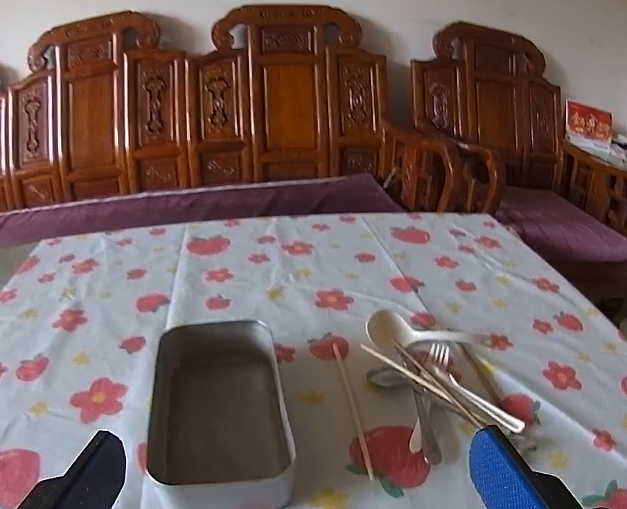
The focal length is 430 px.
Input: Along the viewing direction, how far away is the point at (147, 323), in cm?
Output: about 53.6 centimeters
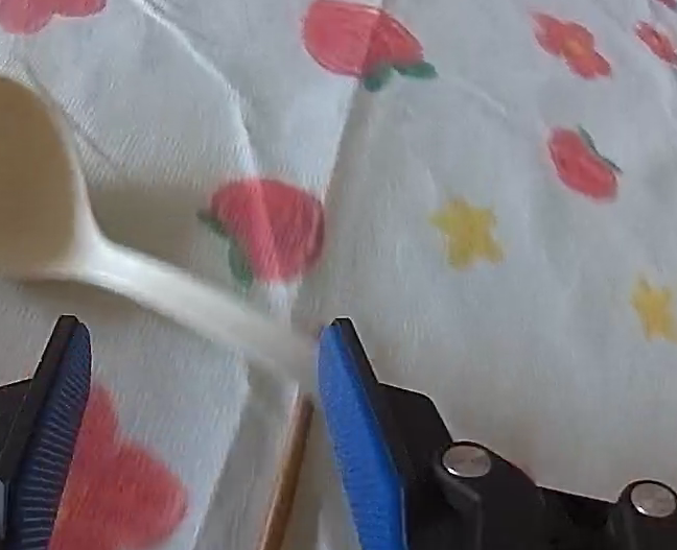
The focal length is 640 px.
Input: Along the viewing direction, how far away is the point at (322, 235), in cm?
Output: about 18.5 centimeters
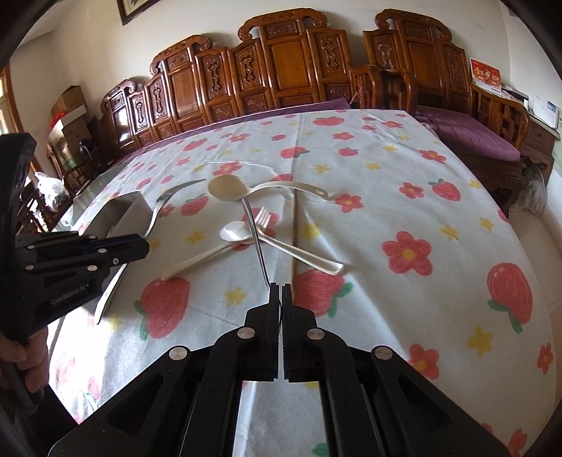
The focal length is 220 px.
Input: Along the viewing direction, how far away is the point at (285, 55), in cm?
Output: about 89.6 centimeters
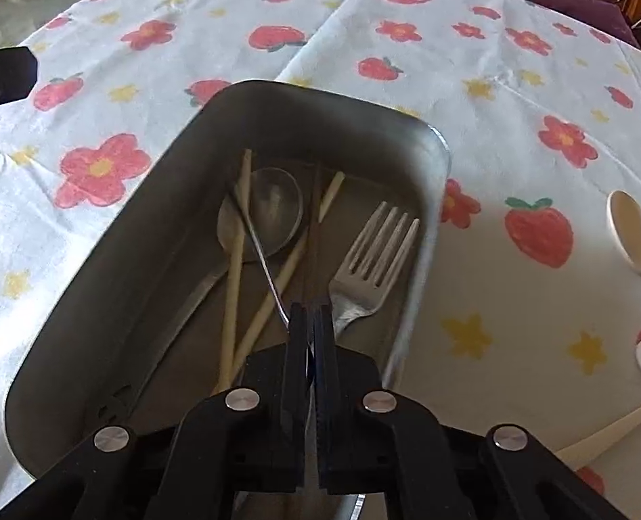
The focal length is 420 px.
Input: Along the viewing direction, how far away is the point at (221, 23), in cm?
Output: about 34.1 centimeters
